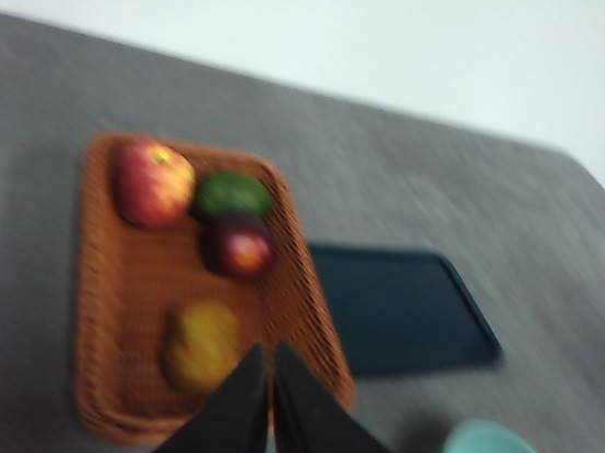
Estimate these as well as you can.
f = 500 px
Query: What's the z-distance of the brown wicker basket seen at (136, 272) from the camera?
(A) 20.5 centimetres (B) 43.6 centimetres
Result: B
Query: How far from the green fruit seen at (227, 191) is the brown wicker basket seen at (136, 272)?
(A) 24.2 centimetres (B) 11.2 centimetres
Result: B
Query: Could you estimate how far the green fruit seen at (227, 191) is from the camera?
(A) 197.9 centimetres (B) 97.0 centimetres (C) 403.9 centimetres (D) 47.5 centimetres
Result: D
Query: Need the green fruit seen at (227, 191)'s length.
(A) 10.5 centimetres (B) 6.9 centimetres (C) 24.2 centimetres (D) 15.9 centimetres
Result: B
